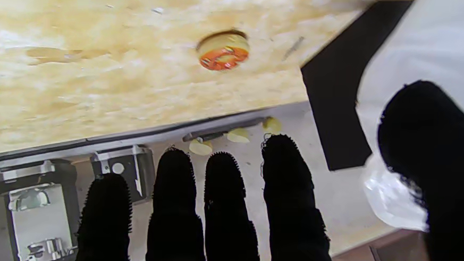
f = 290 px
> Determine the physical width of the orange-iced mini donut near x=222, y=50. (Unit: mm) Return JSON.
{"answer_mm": 48}
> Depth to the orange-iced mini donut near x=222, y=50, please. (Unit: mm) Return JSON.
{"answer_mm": 257}
